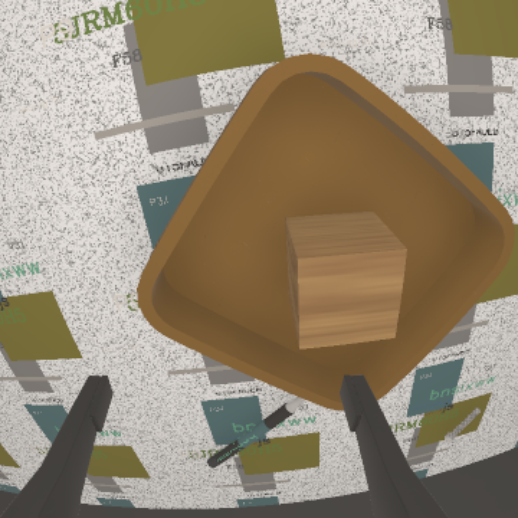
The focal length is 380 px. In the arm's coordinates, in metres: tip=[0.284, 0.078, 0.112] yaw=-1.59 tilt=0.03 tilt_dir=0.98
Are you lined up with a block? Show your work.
Block: pixel (344, 278)
Where the gripper would land: (232, 241)
Error right in the picture: about 0.048 m
Error up in the picture: about 0.005 m, after correcting for the viewing angle (in raw pixels, the point is below the landing spot)
Picture right, in the arm's axes = (cos(yaw), sin(yaw)) = (cos(-1.59), sin(-1.59)) = (-0.019, -1.000)
Picture up, in the arm's axes = (-sin(yaw), cos(yaw)) = (1.000, -0.019)
Move = error right * picture right + error up * picture up = 0.048 * (-0.019, -1.000) + 0.005 * (1.000, -0.019) = (0.004, -0.048) m
Goal = tip + move = (0.284, 0.078) + (0.004, -0.048) = (0.288, 0.030) m
Distance to move = sqrt(0.004^2 + (-0.048)^2) = 0.048 m
Lined up (within 0.02 m)? 0.048 >= 0.02, so no
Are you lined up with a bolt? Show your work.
Bolt: pixel (451, 435)
Where the gripper would land: (232, 241)
Error right in the picture: about 0.199 m
Error up in the picture: about -0.188 m
Picture right, in the arm's axes = (cos(yaw), sin(yaw)) = (cos(-1.59), sin(-1.59)) = (-0.019, -1.000)
Picture up, in the arm's axes = (-sin(yaw), cos(yaw)) = (1.000, -0.019)
Move = error right * picture right + error up * picture up = 0.199 * (-0.019, -1.000) + (-0.188) * (1.000, -0.019) = (-0.192, -0.195) m
Goal = tip + move = (0.284, 0.078) + (-0.192, -0.195) = (0.092, -0.117) m
Distance to move = sqrt((-0.192)^2 + (-0.195)^2) = 0.274 m
Lined up (within 0.02 m)? 0.274 >= 0.02, so no
